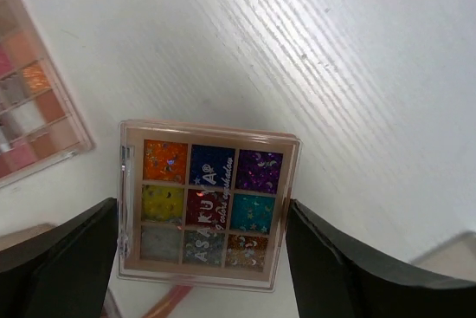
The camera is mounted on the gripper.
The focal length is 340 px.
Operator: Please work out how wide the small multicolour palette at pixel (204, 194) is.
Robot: 6.7 cm.
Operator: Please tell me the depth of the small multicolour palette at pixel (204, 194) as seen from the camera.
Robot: 13.4 cm.
